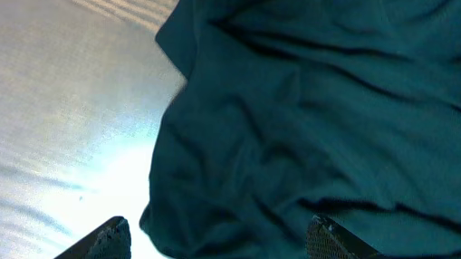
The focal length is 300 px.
- Side offset from my fingertips to the dark fabric at (x=335, y=117)? Tell me briefly.
- Looks like 133 millimeters to the right.
- Along the approach direction, how far must the gripper still advance to reach the dark fabric at (x=335, y=117)? Tell me briefly.
- Looks like 234 millimeters.
